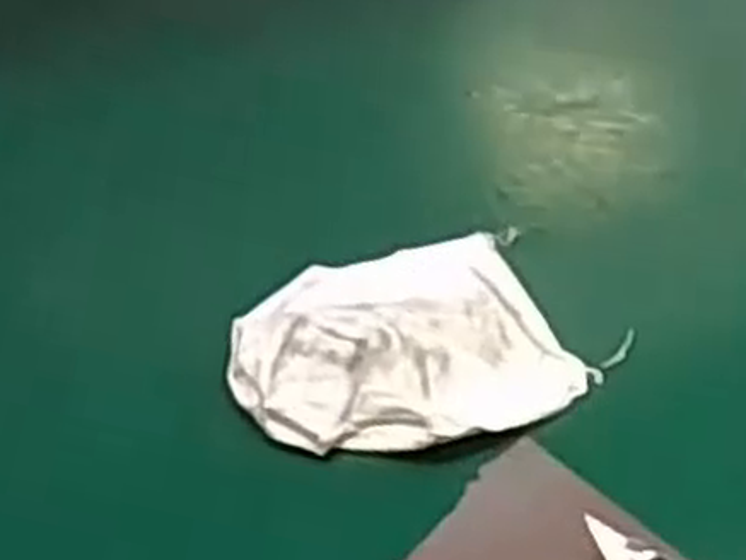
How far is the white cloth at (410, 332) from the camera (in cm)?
47.9
